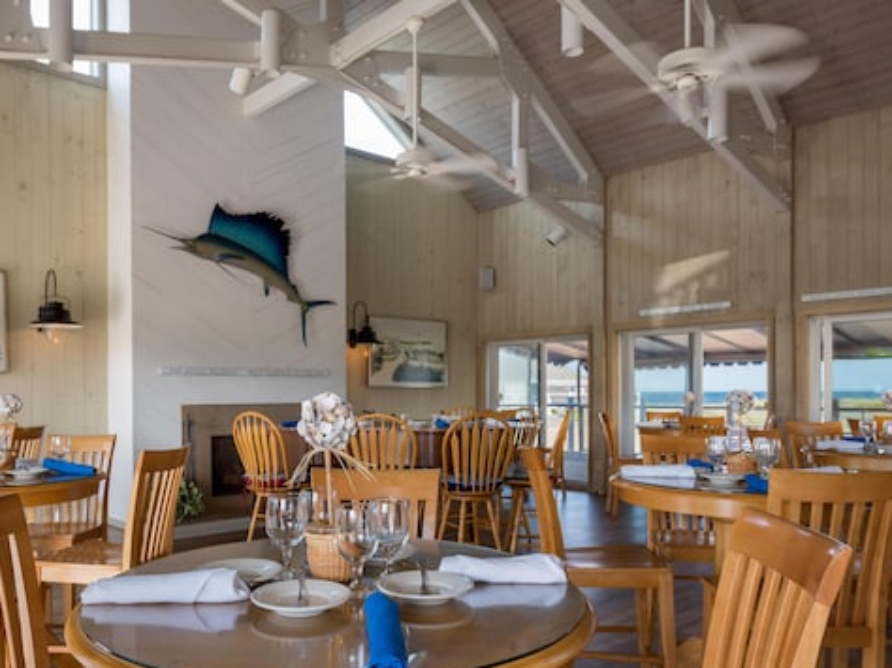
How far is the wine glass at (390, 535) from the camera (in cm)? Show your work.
Edges: (388, 497), (388, 565)
Actual size ≈ 13.3 cm
Size in the image = 565 - 497 = 68 px
Focal length ≈ 760 px
Distance from the camera = focal length · actual size / size in the image = 760 · 13.3 / 68 = 148.6 cm
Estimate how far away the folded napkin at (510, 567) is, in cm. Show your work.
Edges: (438, 568), (564, 569)
Actual size ≈ 25.8 cm
Size in the image = √((564 - 438)² + (569 - 568)²) = 126 px
Distance from the camera = focal length · actual size / size in the image = 760 · 25.8 / 126 = 155.6 cm
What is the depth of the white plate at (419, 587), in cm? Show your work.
Edges: (376, 585), (472, 588)
Actual size ≈ 18.5 cm
Size in the image = √((472 - 376)² + (588 - 585)²) = 96 px
Distance from the camera = focal length · actual size / size in the image = 760 · 18.5 / 96 = 146.5 cm
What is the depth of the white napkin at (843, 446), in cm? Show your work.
Edges: (816, 443), (864, 446)
Actual size ≈ 28.6 cm
Size in the image = √((864 - 816)² + (446 - 443)²) = 48 px
Distance from the camera = focal length · actual size / size in the image = 760 · 28.6 / 48 = 452.8 cm
